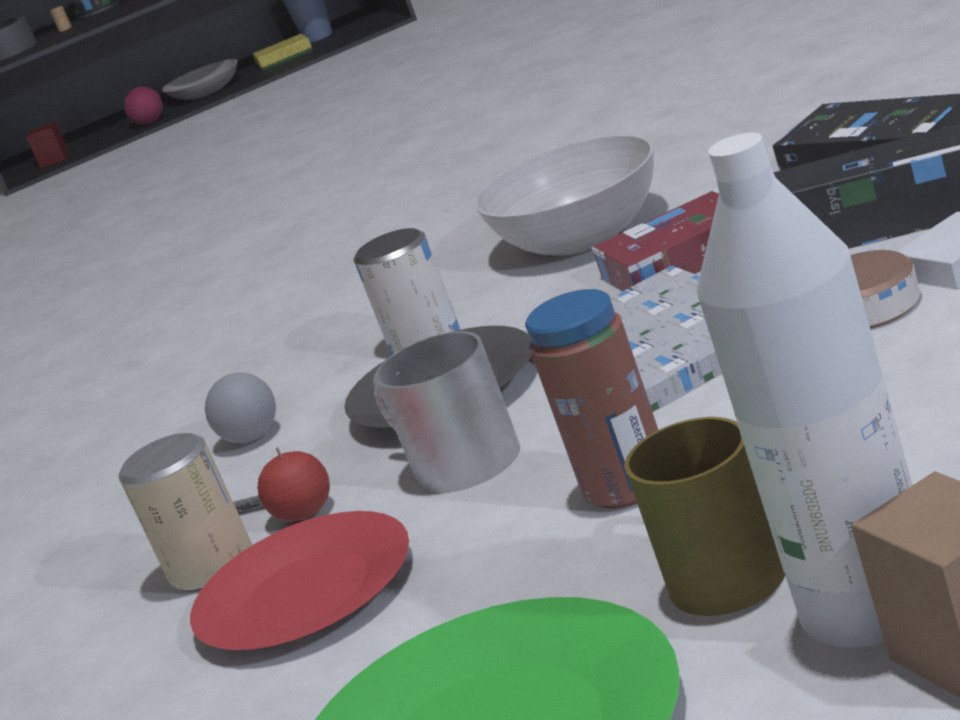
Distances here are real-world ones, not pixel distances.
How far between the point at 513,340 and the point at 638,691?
22.87 inches

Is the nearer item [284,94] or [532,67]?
[532,67]

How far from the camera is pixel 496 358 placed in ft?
5.121

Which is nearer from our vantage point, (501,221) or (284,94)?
(501,221)

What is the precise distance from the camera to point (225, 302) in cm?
199.8

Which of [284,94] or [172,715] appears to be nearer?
[172,715]

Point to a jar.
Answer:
(591, 390)

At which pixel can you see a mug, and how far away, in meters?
[704, 516], 1.058 meters

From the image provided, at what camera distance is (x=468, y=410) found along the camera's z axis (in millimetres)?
1342

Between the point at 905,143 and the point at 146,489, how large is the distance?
29.18 inches

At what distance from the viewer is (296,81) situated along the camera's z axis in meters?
2.961

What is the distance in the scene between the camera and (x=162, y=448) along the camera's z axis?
1.359m

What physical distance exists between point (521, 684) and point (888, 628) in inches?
9.59

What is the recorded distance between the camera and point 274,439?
5.201 ft

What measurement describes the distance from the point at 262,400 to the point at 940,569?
815mm

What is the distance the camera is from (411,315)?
5.322 feet

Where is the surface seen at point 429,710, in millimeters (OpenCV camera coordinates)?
(-33, 227, 1096)

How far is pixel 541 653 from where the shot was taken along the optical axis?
3.628 ft

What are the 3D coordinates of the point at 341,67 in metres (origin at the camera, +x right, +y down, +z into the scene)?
(-0.241, -0.509, 2.940)
